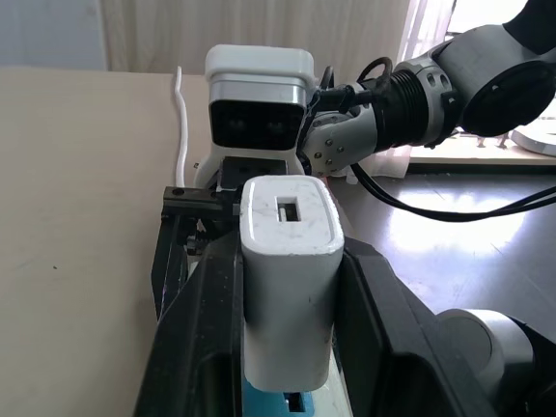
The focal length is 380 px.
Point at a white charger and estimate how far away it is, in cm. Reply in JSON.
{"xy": [291, 227], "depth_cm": 8.6}
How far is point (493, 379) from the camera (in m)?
0.302
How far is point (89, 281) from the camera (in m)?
0.224
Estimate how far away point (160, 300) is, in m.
0.166
